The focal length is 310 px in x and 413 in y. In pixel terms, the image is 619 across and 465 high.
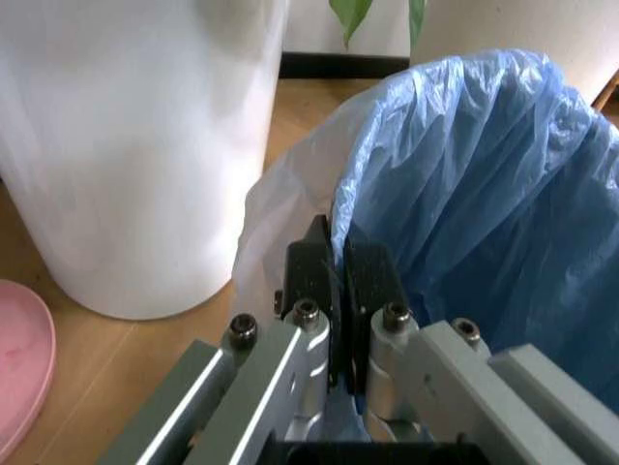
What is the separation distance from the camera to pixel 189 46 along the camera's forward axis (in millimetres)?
263

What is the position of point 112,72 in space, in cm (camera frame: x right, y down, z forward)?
(-16.0, -9.8, 25.2)

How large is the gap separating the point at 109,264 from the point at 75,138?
14.3 centimetres

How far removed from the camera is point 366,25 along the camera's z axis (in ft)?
3.119

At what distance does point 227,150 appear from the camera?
1.164 feet

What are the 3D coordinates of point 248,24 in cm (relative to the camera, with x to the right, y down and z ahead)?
(-5.6, -14.4, 28.7)

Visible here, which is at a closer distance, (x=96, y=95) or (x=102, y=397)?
(x=96, y=95)

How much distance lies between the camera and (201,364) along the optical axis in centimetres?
7.7

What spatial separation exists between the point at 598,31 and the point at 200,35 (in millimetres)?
651

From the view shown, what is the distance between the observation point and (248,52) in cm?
30.6

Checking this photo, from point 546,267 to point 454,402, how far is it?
7.67 inches

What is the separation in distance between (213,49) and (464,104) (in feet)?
0.699

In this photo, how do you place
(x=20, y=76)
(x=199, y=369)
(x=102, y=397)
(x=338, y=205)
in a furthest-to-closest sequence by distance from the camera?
1. (x=102, y=397)
2. (x=20, y=76)
3. (x=338, y=205)
4. (x=199, y=369)

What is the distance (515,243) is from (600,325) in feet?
0.194

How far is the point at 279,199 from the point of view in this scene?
162 millimetres

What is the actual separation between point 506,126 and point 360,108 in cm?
10.5

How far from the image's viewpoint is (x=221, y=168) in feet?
1.192

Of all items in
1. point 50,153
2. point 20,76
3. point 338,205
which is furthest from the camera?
point 50,153

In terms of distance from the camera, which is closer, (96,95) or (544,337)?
(544,337)

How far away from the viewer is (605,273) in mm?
189

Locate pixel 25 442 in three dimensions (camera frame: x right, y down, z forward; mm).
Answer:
(-323, 180, 351)

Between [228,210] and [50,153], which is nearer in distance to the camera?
[50,153]

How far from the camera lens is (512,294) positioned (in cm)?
23.1
